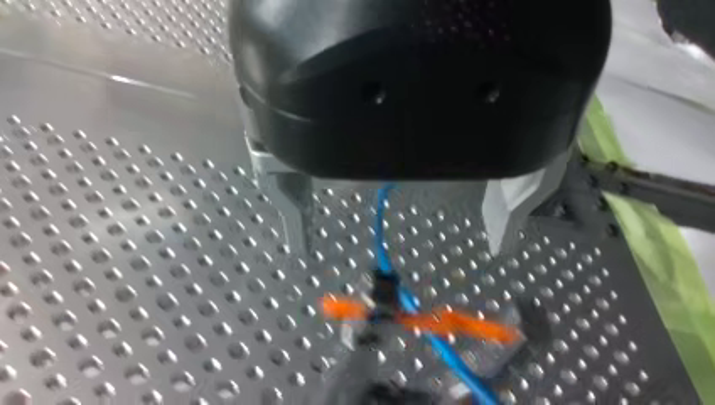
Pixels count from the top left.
Question: Checking: how far is the spot at pixel (555, 314) from my camera right now?
[A] 53.2 cm [B] 31.9 cm
Answer: [B]

Question: Which of the spot at pixel (324, 334) or the spot at pixel (685, 36) is the shorter distance from the camera?
[A] the spot at pixel (324, 334) [B] the spot at pixel (685, 36)
Answer: [A]

Question: Depth of the spot at pixel (198, 221) minus depth of the spot at pixel (63, 269)?
[A] 1.1 cm [B] 4.7 cm [C] 1.8 cm [D] 2.9 cm
Answer: [B]

Question: Can you tell if the spot at pixel (73, 324) is more than 12 cm away from the camera?
[A] No [B] Yes
Answer: [B]

Question: In the actual world, the spot at pixel (73, 324) is how far from the spot at pixel (85, 59)?
[A] 23.1 cm [B] 37.1 cm [C] 59.5 cm
Answer: [A]

Question: please estimate depth for the spot at pixel (85, 59)
[A] 38.0 cm [B] 8.1 cm [C] 3.7 cm [D] 17.6 cm
Answer: [A]

Question: I'd like to know the distance between the spot at pixel (555, 314) and the spot at pixel (198, 221).
[A] 22.5 cm [B] 11.0 cm
Answer: [A]

Question: Compute the norm of the vector from the spot at pixel (63, 269) to the spot at pixel (324, 334).
[A] 8.9 cm [B] 3.9 cm [C] 13.4 cm [D] 5.9 cm
Answer: [C]

